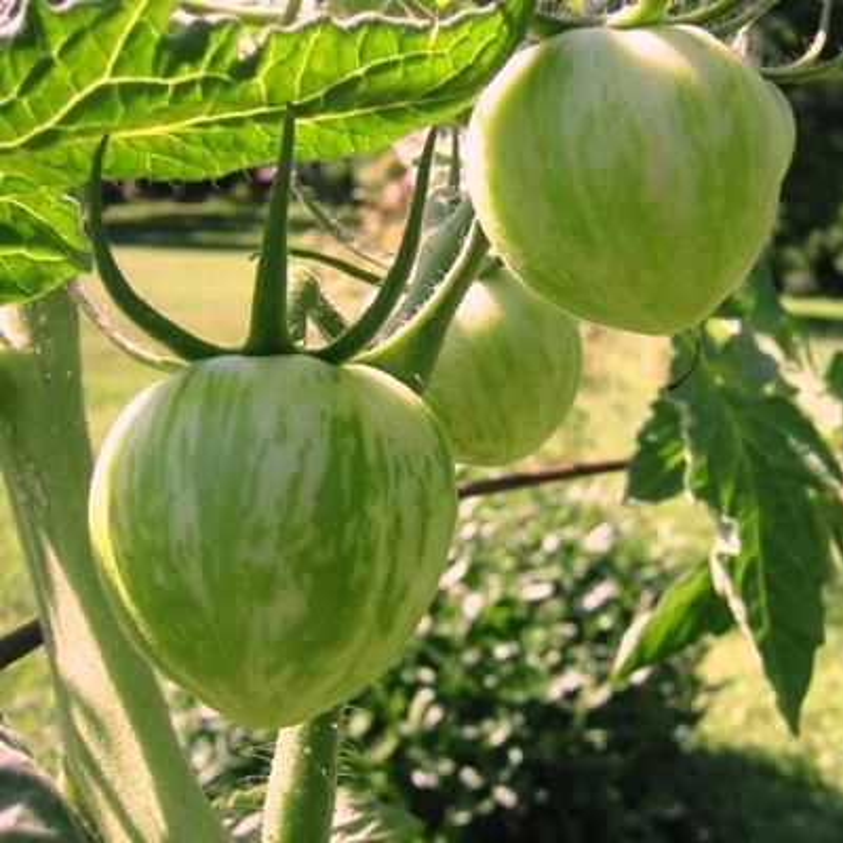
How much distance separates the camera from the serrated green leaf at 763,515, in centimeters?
52.0 cm.

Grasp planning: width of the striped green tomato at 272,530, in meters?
0.045 m.

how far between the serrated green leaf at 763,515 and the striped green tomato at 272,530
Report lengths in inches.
9.7 in.

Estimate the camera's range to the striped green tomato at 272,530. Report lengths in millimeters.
286 mm.

